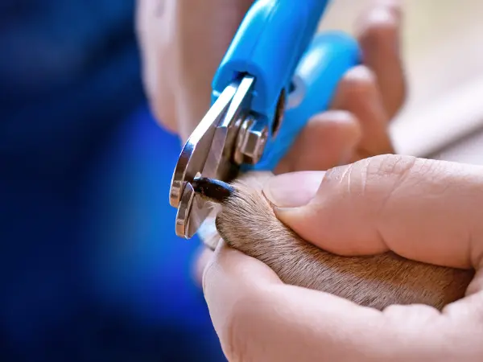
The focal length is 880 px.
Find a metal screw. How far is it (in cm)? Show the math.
Position in the image: (250, 141)
Opposite edges: (245, 162), (255, 120)
Size in the image = sqrt((255 - 245)^2 + (162 - 120)^2) = 43 px
True size ≈ 1.0 cm
Distance = focal length * true size / size in the image = 880 * 1.0 / 43 = 20.5 cm
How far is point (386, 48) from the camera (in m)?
0.30
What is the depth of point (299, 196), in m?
0.19
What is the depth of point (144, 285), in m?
0.36
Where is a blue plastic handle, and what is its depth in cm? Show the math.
Position in the image: (313, 89)
Opposite edges: (265, 170), (345, 34)
Size in the image = sqrt((345 - 265)^2 + (170 - 34)^2) = 158 px
True size ≈ 4.5 cm
Distance = focal length * true size / size in the image = 880 * 4.5 / 158 = 25.1 cm
